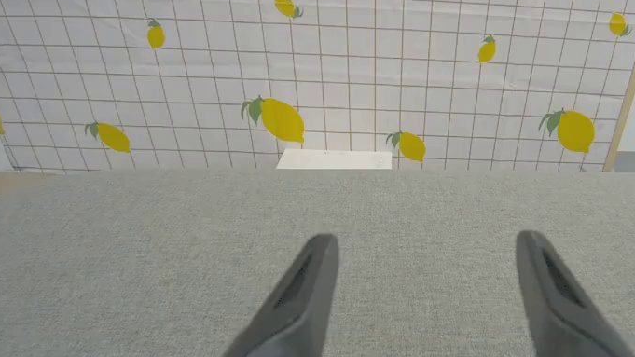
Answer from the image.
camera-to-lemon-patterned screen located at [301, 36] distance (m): 0.84
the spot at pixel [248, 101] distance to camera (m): 0.92
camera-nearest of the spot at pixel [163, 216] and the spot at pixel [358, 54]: spot at pixel [163, 216]
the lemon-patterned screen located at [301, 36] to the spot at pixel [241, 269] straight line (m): 0.63
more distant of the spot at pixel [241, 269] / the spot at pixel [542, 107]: spot at pixel [542, 107]
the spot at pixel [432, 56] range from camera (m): 0.82
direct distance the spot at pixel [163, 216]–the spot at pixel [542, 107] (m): 0.74
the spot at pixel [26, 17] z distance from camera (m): 0.90
